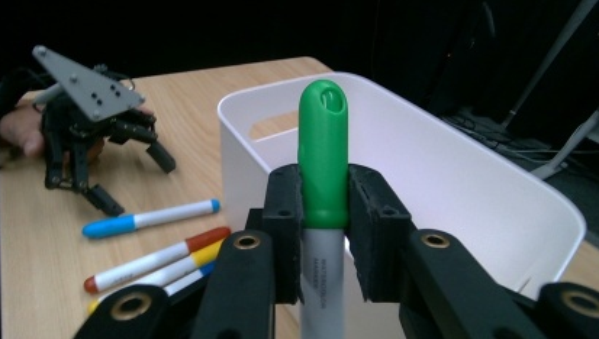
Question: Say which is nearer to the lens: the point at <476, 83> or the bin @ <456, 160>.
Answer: The bin @ <456, 160>

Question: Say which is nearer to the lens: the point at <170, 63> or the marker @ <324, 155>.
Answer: The marker @ <324, 155>

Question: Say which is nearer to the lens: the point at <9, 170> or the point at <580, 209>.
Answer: The point at <9, 170>

